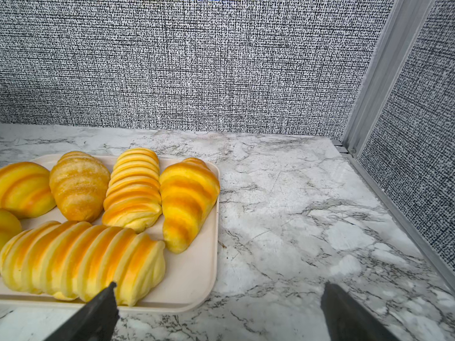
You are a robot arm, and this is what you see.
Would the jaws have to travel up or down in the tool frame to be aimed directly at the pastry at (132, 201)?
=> Down.
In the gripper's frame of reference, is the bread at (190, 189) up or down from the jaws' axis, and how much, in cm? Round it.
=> Down by 3 cm.
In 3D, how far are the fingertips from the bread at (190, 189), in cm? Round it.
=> 16 cm.
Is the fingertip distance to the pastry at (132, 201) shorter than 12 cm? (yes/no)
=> No.
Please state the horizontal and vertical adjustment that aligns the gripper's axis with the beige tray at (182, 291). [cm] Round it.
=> Left by 4 cm, then down by 9 cm.
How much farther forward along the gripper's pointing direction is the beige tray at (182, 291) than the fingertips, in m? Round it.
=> 0.07 m.
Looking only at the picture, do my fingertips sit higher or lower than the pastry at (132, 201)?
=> Lower.
